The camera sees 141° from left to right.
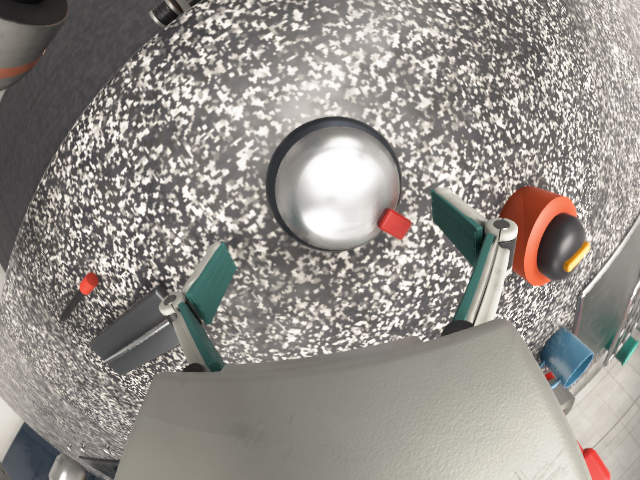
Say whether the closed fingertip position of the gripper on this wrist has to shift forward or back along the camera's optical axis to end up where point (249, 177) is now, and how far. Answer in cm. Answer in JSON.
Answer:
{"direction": "forward", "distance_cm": 3.5}

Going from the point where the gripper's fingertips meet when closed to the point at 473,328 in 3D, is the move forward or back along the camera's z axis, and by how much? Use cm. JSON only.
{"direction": "back", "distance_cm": 12.5}

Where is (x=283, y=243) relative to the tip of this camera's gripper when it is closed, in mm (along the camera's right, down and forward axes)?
(-38, 9, 58)

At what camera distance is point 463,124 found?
203 mm

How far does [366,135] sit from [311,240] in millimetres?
84

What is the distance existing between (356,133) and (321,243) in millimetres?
81

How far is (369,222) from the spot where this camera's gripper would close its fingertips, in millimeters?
30

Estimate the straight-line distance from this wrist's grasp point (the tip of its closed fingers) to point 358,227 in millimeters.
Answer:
22

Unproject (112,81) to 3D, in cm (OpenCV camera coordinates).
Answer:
(-19.8, -15.1, 15.8)

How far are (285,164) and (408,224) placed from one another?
0.093 metres

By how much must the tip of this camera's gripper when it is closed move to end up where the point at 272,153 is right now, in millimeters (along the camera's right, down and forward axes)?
(-44, -64, 30)

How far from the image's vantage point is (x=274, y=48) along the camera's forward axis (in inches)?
6.68

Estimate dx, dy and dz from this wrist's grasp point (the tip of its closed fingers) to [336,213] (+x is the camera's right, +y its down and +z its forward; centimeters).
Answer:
(0.6, -1.1, 0.1)

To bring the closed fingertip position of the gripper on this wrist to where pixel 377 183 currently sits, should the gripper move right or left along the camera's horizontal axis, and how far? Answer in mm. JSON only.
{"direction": "right", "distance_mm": 33}

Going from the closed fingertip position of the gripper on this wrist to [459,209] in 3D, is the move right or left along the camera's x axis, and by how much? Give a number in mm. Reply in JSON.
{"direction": "right", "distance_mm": 70}

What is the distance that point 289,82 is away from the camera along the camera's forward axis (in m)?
0.182

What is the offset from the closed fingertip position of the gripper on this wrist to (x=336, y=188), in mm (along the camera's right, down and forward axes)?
(6, -27, -5)

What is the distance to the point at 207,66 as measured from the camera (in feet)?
0.555

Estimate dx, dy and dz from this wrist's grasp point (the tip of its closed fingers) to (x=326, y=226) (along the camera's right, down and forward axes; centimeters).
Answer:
(-0.1, -0.3, 0.3)

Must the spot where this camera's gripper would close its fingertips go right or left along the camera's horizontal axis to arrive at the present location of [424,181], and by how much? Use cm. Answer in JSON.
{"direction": "right", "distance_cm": 9.0}
